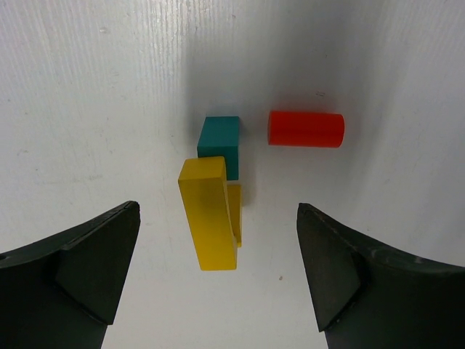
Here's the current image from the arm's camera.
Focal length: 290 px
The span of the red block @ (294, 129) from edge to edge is 0.9 in.
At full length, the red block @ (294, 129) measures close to 2.0 in.
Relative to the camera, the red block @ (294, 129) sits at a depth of 7.7 in.
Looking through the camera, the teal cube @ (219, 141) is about 7.0 in away.
